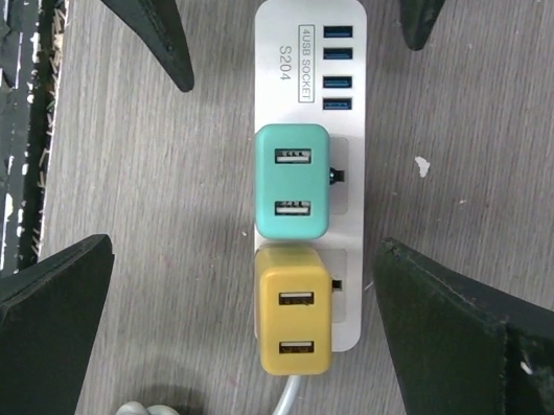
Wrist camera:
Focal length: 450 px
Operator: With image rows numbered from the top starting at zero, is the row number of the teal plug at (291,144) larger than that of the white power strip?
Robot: yes
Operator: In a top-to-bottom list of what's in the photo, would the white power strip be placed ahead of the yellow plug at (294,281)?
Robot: yes
